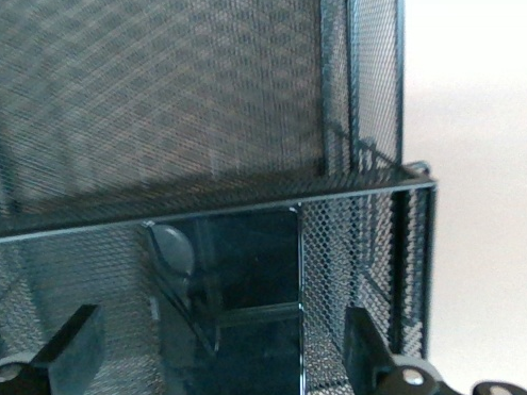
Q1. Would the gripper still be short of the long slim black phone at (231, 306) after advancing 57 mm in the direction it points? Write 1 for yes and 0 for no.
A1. 0

